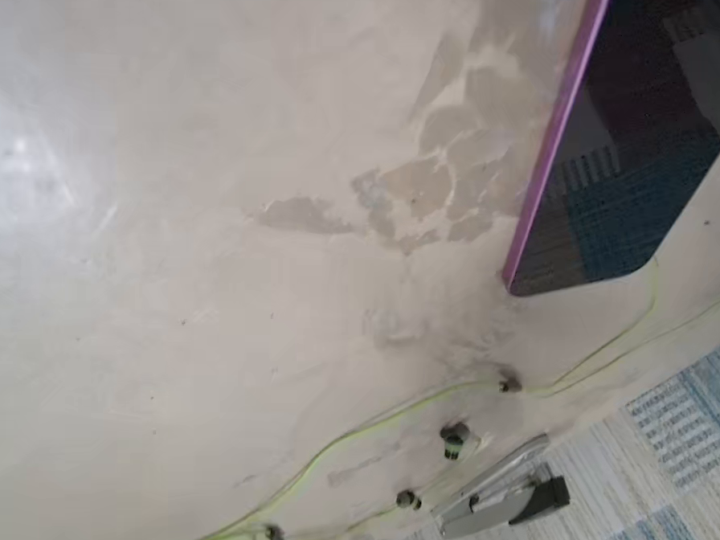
Question: Which one is closer up, the surface at (x=307, y=357) or the surface at (x=368, y=271)? Answer in a sentence.
Answer: The nearer one is the surface at (x=368, y=271).

Question: Tell which is farther away: the surface at (x=51, y=210) or the surface at (x=159, y=359). Answer in a sentence.
Answer: The surface at (x=159, y=359) is the farther one.

Question: What's the distance to the surface at (x=62, y=239) from the camera position? Answer in cm. Roughly is fine. Answer in a sentence.
Answer: That's 14 centimeters.

Question: Checking: how far is the surface at (x=272, y=355) from my camera right now? Answer in cm. Roughly is fine. Tell me briefly.
Answer: Around 21 centimeters.

Question: What is the depth value of the surface at (x=339, y=242)? Answer in cm. Roughly is fine. Answer in a sentence.
Answer: It's about 17 centimeters away.

Question: Estimate how far from the lens the purple-edged phone at (x=681, y=104) is. Answer in cm. Roughly is fine. Answer in a sentence.
Answer: Its depth is about 18 centimeters.

Question: need distance the purple-edged phone at (x=681, y=104) to the surface at (x=307, y=357)
Answer in cm. Roughly is fine. Tell me briefly.
Answer: Approximately 16 centimeters.

